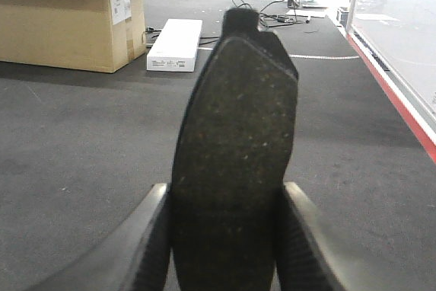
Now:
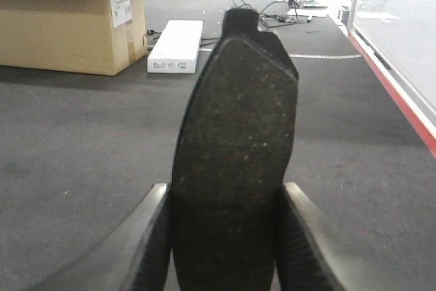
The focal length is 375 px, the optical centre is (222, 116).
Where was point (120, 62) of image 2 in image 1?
[119, 59]
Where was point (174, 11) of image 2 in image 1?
[173, 9]
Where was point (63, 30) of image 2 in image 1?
[62, 26]
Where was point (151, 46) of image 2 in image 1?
[150, 44]
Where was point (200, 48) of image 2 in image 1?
[199, 47]
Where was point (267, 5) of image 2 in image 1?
[266, 5]
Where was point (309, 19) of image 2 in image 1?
[308, 19]
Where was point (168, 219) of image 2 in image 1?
on the gripper
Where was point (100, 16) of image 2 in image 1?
[100, 13]
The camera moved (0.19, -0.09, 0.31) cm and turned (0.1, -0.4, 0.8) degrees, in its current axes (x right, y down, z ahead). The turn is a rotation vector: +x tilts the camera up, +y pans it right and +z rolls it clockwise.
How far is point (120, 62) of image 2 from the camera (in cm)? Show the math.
Same point in image 1: (119, 59)
Lens distortion: small
With the camera's turn undone = (119, 59) rotated by (-0.1, 0.4, -0.8) degrees = (121, 61)
Disparity in x = 121 − 120 = 1 px, too small to triangulate
Depth by eye ≈ 110.5 cm
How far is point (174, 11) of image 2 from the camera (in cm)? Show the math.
Same point in image 1: (173, 9)
Lens distortion: small
With the camera's turn undone = (173, 9) rotated by (-0.1, 0.4, -0.8) degrees = (174, 10)
Disparity in y = 10 − 11 = -1 px, too small to triangulate
Depth by eye ≈ 226.0 cm
